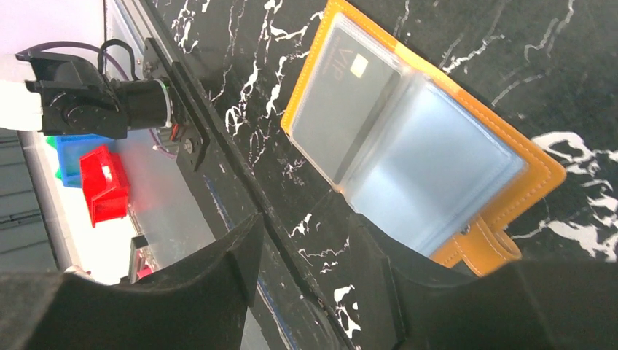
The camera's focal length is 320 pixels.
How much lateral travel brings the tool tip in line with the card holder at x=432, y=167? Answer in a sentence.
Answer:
The arm's lateral step to align the jaws with the card holder at x=432, y=167 is 6.4 centimetres right.
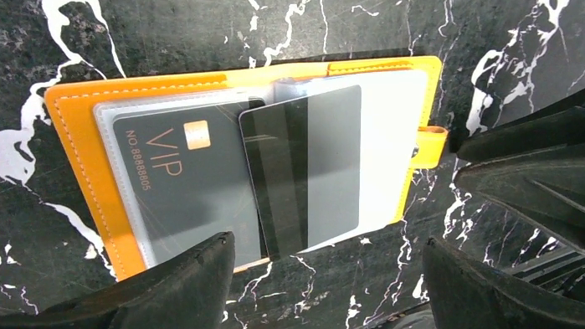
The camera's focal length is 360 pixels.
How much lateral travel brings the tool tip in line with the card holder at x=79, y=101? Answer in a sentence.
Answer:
The arm's lateral step to align the jaws with the card holder at x=79, y=101 is 8.1 centimetres left.
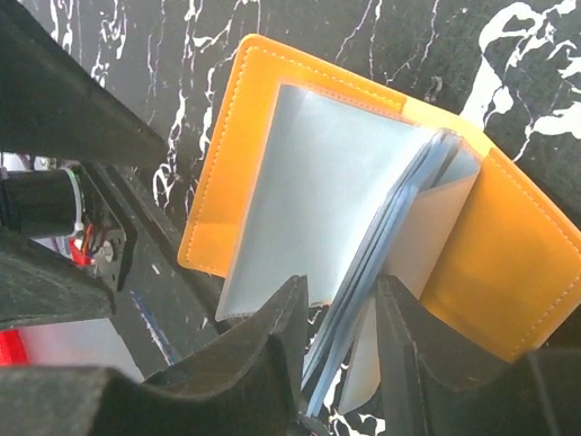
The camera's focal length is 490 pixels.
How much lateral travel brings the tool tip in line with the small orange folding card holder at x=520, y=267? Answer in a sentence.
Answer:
The arm's lateral step to align the jaws with the small orange folding card holder at x=520, y=267 is 5.9 centimetres right.
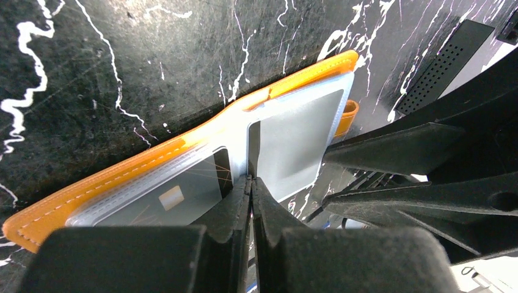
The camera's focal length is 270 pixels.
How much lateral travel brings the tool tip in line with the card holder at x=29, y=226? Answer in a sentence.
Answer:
The arm's lateral step to align the jaws with the card holder at x=29, y=226 is 6.4 centimetres left.
